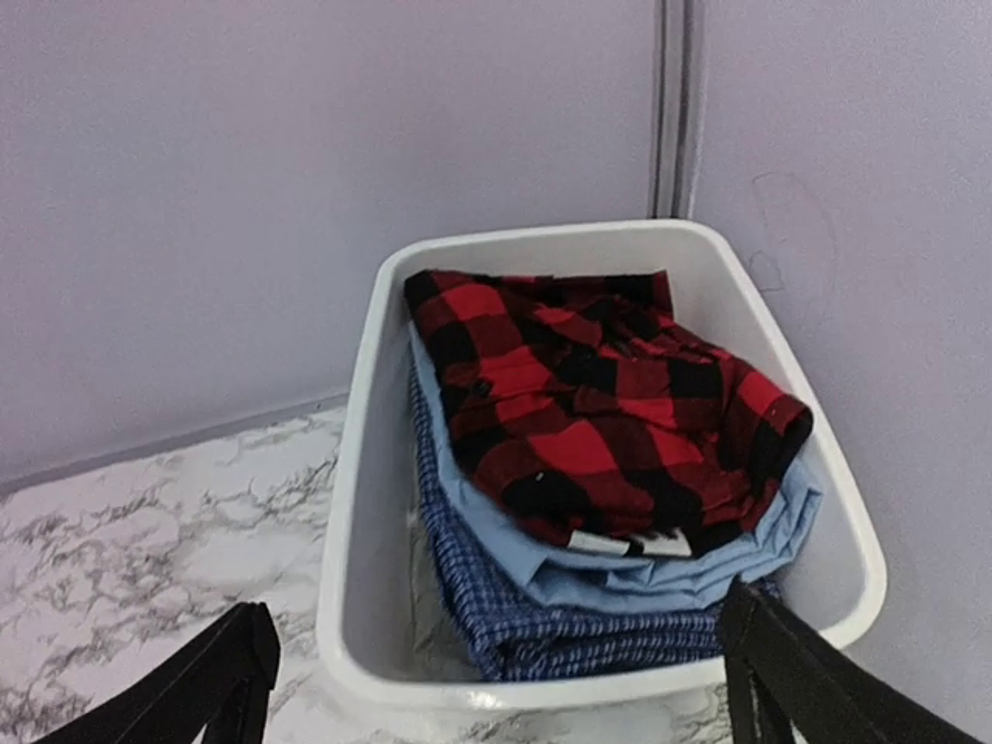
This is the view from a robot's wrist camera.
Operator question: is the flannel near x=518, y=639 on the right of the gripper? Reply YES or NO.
YES
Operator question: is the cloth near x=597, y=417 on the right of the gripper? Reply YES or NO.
YES
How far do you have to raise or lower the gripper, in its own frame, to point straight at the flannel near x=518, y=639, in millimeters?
113 mm down
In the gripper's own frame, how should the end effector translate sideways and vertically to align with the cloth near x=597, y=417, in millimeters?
64 mm right, 67 mm down
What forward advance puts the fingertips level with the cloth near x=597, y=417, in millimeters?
192 mm
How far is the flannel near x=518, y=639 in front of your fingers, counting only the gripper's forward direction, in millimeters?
78 mm
